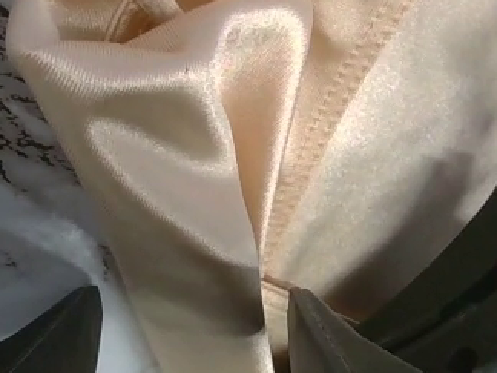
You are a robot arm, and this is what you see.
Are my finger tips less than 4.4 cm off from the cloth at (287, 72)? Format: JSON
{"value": false}
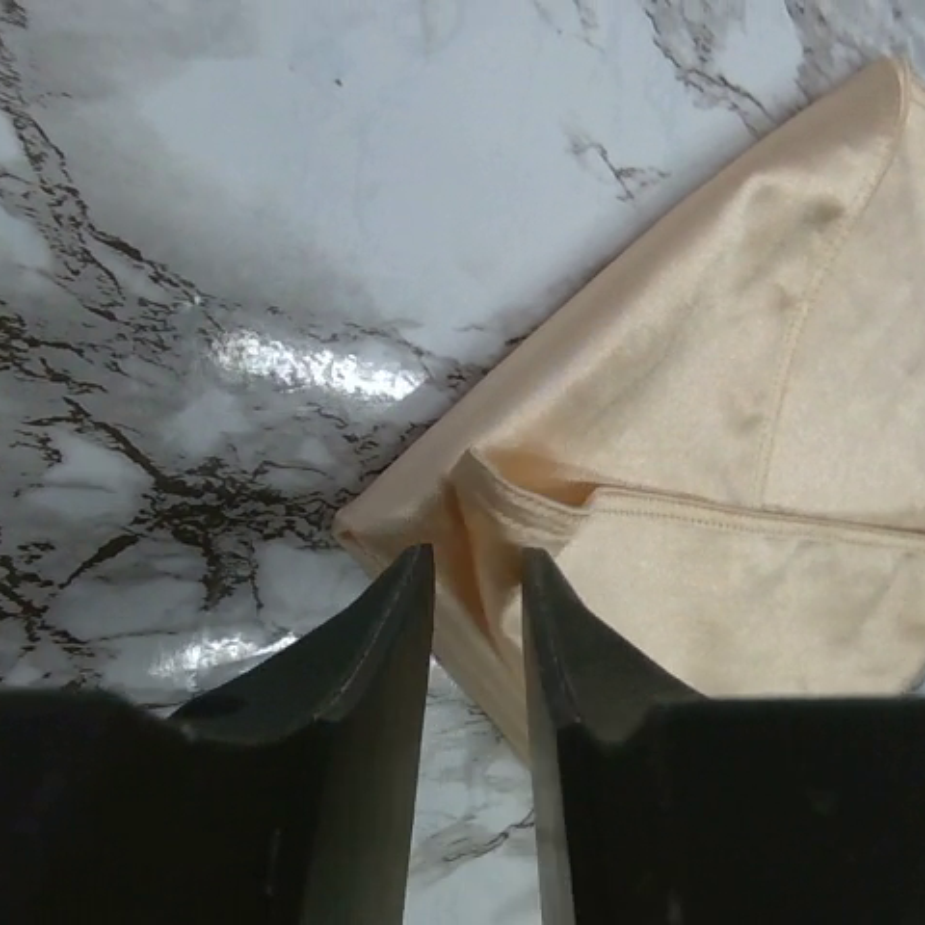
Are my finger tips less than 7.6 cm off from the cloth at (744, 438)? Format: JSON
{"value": false}
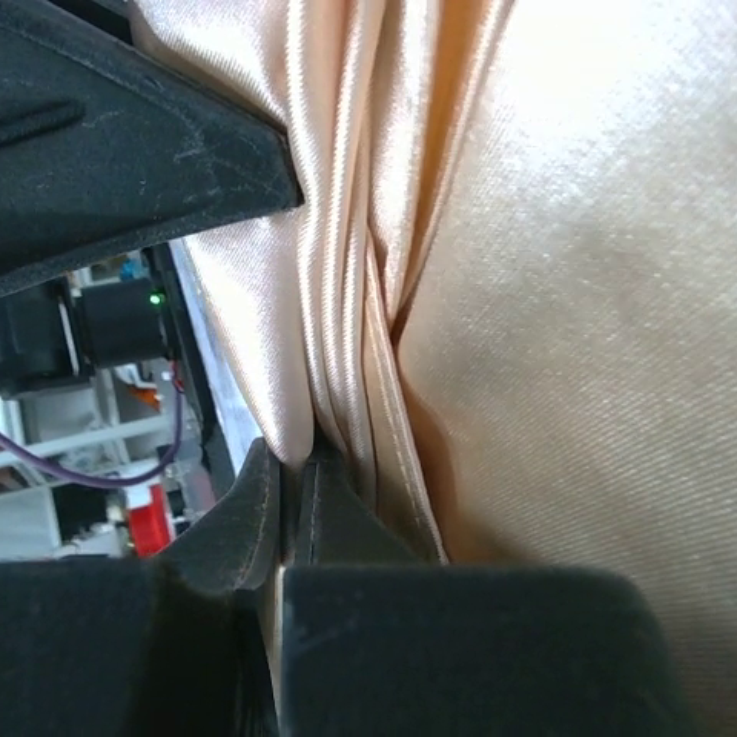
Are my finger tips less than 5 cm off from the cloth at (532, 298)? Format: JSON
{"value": false}
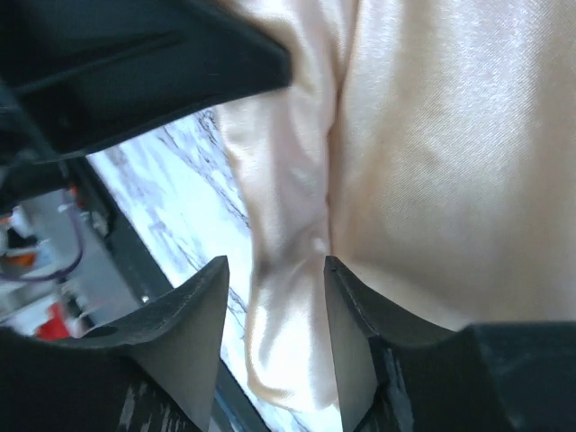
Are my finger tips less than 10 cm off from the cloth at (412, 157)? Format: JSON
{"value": true}
